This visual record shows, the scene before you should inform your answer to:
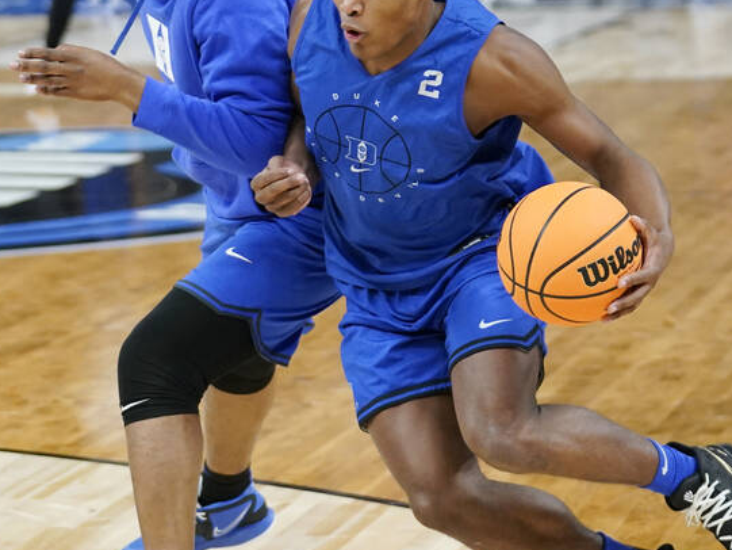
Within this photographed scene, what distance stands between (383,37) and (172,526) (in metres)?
0.92

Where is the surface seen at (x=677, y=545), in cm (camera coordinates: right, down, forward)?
(65, 56, 425)

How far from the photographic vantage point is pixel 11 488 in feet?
15.6

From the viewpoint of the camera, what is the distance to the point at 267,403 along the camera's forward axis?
4.21 m

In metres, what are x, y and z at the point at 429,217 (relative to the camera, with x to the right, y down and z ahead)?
(0.11, -0.10, 3.59)

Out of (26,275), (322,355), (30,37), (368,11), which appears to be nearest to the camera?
(368,11)

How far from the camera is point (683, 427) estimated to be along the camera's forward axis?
509 centimetres

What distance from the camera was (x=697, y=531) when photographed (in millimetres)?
4339

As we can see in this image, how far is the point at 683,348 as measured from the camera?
5.89 meters

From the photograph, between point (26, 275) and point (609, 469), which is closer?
point (609, 469)

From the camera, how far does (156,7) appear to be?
3869 millimetres

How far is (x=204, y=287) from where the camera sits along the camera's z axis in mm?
3718

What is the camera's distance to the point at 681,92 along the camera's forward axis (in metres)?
10.8

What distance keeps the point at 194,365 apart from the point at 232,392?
478mm

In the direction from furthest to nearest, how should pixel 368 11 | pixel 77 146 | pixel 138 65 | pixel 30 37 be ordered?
pixel 30 37 → pixel 138 65 → pixel 77 146 → pixel 368 11

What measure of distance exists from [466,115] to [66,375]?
99.7 inches

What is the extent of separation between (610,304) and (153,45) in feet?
3.88

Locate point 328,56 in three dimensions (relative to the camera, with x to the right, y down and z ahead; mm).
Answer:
(-66, -380, 3556)

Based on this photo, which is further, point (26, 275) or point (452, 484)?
point (26, 275)

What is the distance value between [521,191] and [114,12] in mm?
12412

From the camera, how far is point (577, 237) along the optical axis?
331cm

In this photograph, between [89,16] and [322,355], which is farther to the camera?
[89,16]

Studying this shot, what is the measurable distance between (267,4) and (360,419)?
76 cm
